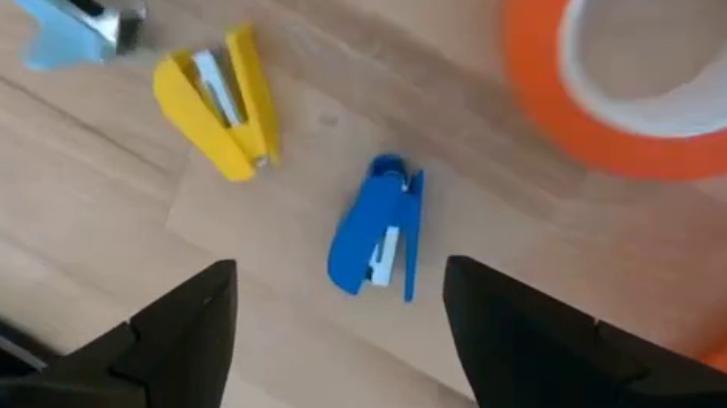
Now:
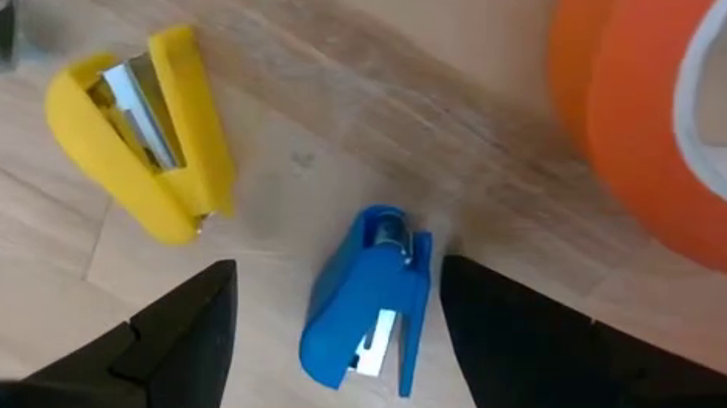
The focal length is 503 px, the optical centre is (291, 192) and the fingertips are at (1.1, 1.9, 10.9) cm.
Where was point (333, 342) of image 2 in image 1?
[351, 257]
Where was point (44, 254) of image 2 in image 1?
[133, 205]
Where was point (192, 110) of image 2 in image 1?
[253, 81]
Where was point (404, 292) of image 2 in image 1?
[404, 211]
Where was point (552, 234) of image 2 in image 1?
[516, 172]
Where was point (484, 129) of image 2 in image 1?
[459, 94]
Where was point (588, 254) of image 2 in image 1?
[545, 188]
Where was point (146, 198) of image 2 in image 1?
[219, 144]
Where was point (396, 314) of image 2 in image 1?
[400, 231]
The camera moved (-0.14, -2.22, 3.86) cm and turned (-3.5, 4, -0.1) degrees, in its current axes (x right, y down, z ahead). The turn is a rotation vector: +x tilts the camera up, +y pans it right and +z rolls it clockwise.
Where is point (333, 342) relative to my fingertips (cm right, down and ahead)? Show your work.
In image 1: (351, 257)
Lens distortion: small
Without the rotation = (351, 257) rotated by (3.5, -4, 0.1) degrees = (315, 226)
Disparity in y = 226 - 342 = -116 px
Pixels from centre = 226 - 192 = 34 px
Depth = (focal length × move down - pixels from centre × move ahead) / disparity = (503 × (-2.22) - 34 × 3.86) / (-116) = (-1116.66 - 131.24) / (-116) = -1247.9 / (-116) = 10.8 cm
Right of the camera = (x - centre x) × depth / focal length = (333 - 291) × 10.8 / 503 = 0.9 cm
Down from the camera = (y - centre y) × depth / focal length = (342 - 192) × 10.8 / 503 = 3.2 cm
Offset = (right, down, depth) - fingertips = (0.9, 3.2, 10.8) - (1.1, 1.9, 10.9) = (-0.2, 1.3, -0.1) cm
Between the fingers? maybe
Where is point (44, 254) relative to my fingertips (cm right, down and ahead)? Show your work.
In image 1: (133, 205)
Lens distortion: small
Without the rotation = (133, 205) rotated by (3.5, -4, 0.1) degrees = (93, 174)
Disparity in y = 174 - 254 = -80 px
Pixels from centre = 174 - 192 = -18 px
Depth = (focal length × move down - pixels from centre × move ahead) / disparity = (503 × (-2.22) - (-18) × 3.86) / (-80) = (-1116.66 - (-69.48)) / (-80) = -1047.18 / (-80) = 13.1 cm
Right of the camera = (x - centre x) × depth / focal length = (44 - 291) × 13.1 / 503 = -6.4 cm
Down from the camera = (y - centre y) × depth / focal length = (254 - 192) × 13.1 / 503 = 1.6 cm
Offset = (right, down, depth) - fingertips = (-6.4, 1.6, 13.1) - (1.1, 1.9, 10.9) = (-7.5, -0.3, 2.2) cm
Between the fingers? no
